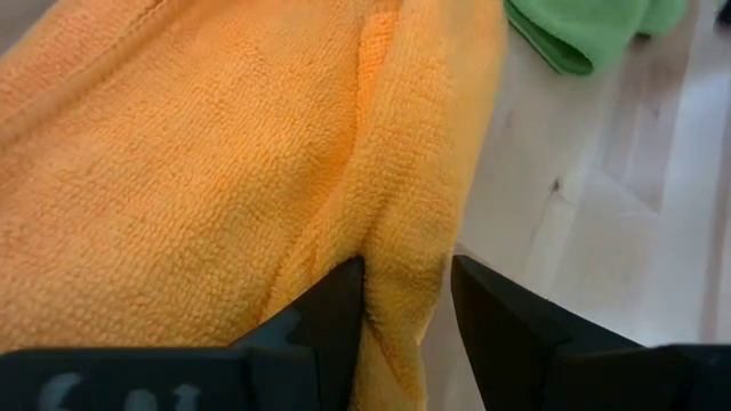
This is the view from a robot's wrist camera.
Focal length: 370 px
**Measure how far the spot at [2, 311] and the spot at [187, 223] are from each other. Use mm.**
40

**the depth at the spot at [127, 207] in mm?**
90

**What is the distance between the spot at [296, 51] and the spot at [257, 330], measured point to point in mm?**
87

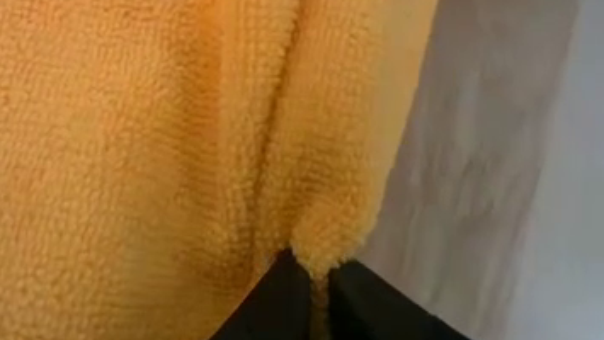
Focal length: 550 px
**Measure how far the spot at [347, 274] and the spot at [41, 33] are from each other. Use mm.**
76

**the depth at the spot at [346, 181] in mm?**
106

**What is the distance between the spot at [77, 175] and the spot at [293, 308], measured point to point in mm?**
53

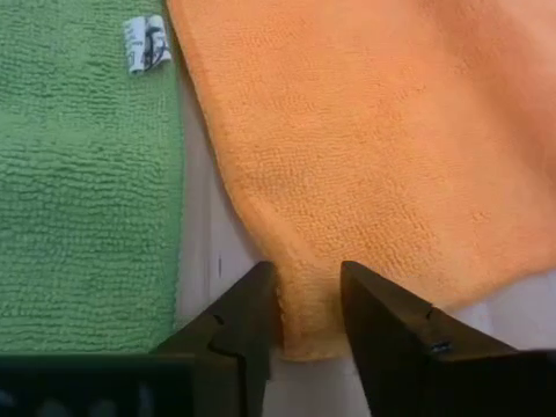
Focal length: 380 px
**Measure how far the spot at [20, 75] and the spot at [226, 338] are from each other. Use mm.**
104

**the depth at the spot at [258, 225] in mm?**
111

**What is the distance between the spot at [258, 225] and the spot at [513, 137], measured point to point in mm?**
113

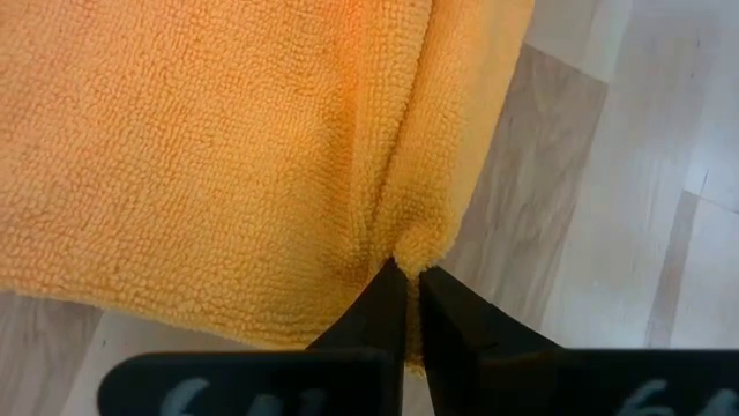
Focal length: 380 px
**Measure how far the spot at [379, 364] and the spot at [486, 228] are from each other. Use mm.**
104

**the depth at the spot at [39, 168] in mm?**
98

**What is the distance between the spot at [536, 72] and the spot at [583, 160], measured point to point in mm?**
37

